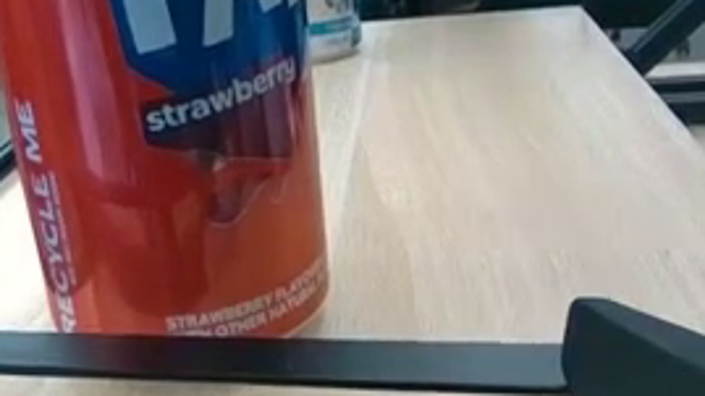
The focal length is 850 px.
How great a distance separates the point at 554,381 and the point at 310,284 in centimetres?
6.4

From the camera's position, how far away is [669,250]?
0.720ft

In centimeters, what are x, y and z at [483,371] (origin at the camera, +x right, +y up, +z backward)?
(2.3, -3.2, -16.6)

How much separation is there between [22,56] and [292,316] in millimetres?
87

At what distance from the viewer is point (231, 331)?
0.195 meters

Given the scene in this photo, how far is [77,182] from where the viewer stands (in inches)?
7.24

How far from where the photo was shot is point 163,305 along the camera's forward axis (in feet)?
0.625

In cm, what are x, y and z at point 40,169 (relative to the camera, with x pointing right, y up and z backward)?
(-7.2, 0.7, -18.8)

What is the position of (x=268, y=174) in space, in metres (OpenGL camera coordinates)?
(-0.019, 0.005, -0.193)

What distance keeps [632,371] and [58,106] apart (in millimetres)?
126

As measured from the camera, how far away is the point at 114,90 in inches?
6.83

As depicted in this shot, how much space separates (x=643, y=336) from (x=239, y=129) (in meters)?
0.105

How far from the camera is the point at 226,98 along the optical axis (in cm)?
18.1

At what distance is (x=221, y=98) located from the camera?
0.181 metres

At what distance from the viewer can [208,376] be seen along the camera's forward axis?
0.167 metres

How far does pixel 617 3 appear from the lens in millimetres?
1127
